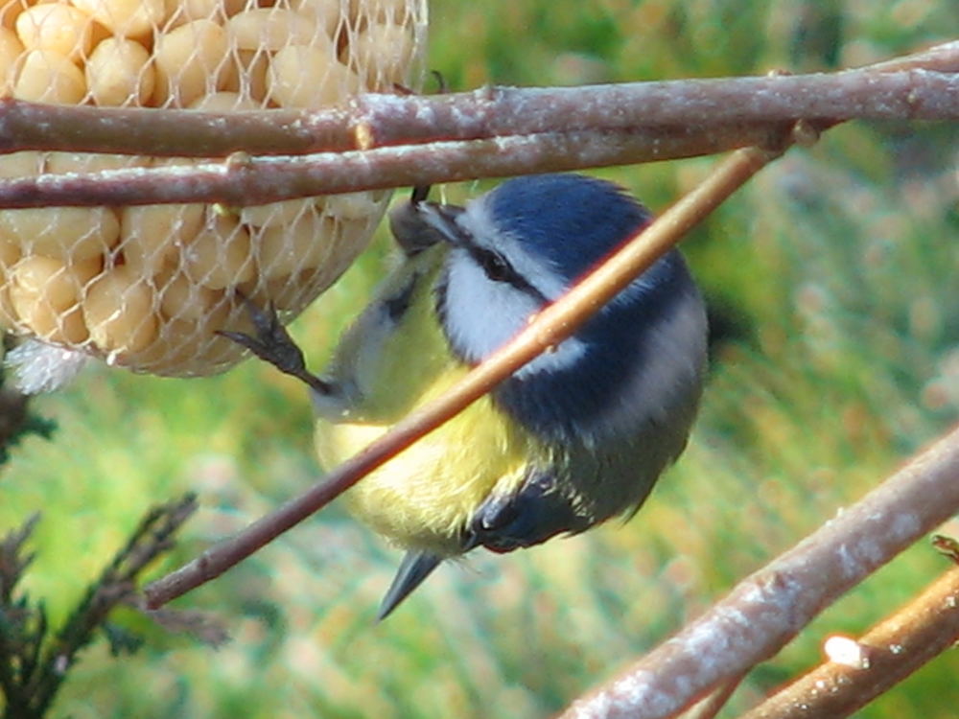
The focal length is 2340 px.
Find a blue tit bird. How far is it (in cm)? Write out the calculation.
Location: (532, 415)
Edges: (352, 507), (674, 250)
Apparent span = sqrt((674 - 352)^2 + (507 - 250)^2) = 412 px
Real span ≈ 6.1 cm
Distance from the camera = focal length * real span / apparent span = 2340 * 6.1 / 412 = 34.6 cm
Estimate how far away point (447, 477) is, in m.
0.351
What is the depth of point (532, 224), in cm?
32.7
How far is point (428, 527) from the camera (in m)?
0.363
